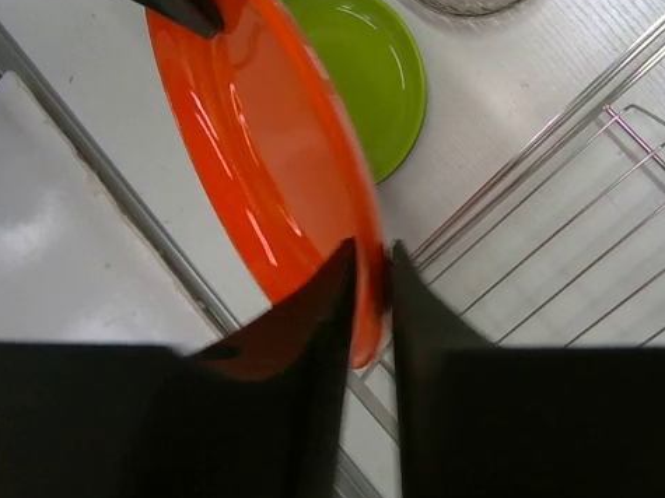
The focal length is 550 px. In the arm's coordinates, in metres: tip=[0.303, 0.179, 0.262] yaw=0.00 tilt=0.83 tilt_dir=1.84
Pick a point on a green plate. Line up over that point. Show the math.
Green plate: at (370, 55)
Where the gripper would land: (373, 251)
Error right in the picture ~ -0.082 m
Error up in the picture ~ 0.088 m
Picture right, in the arm's axes = (cos(yaw), sin(yaw)) = (cos(0.00), sin(0.00)) = (1.000, 0.000)
Picture up, in the arm's axes = (-sin(yaw), cos(yaw)) = (0.000, 1.000)
Move = error right * picture right + error up * picture up = -0.082 * (1.000, 0.000) + 0.088 * (0.000, 1.000) = (-0.082, 0.088) m
Target = tip + move = (0.303, 0.179) + (-0.082, 0.088) = (0.221, 0.267) m
Length of the move = sqrt((-0.082)**2 + 0.088**2) = 0.120 m
Already lined up (within 0.02 m)? 0.120 >= 0.02, so no
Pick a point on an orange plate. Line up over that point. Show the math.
Orange plate: at (261, 115)
Where the gripper would land: (373, 251)
Error right in the picture ~ -0.057 m
Error up in the picture ~ 0.038 m
Picture right, in the arm's axes = (cos(yaw), sin(yaw)) = (cos(0.00), sin(0.00)) = (1.000, 0.000)
Picture up, in the arm's axes = (-sin(yaw), cos(yaw)) = (0.000, 1.000)
Move = error right * picture right + error up * picture up = -0.057 * (1.000, 0.000) + 0.038 * (0.000, 1.000) = (-0.057, 0.038) m
Target = tip + move = (0.303, 0.179) + (-0.057, 0.038) = (0.246, 0.217) m
Length of the move = sqrt((-0.057)**2 + 0.038**2) = 0.069 m
Already lined up (within 0.02 m)? 0.069 >= 0.02, so no
